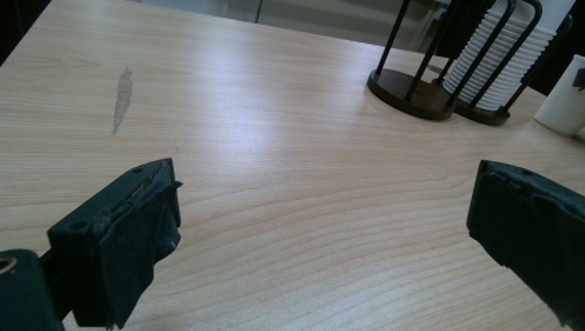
The range from the camera to pixel (460, 59) is 37.6 cm.
From the lens, pixel (224, 311) is about 12.0 cm away.
The estimated distance from pixel (369, 197) to pixel (268, 308) is 10.2 cm.
The distance from the camera to pixel (4, 203) is 13.2 cm.
